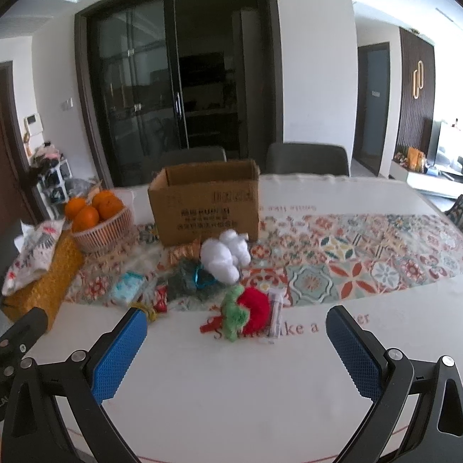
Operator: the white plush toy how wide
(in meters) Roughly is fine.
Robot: 0.09 metres.
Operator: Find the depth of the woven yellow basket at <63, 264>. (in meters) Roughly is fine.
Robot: 0.41 metres.
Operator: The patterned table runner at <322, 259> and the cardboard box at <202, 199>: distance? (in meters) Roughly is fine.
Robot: 0.29 metres.
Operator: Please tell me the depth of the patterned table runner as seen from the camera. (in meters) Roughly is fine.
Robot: 0.45 metres.
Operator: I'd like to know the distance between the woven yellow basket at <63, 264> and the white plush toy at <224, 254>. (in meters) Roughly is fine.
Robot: 0.40 metres.
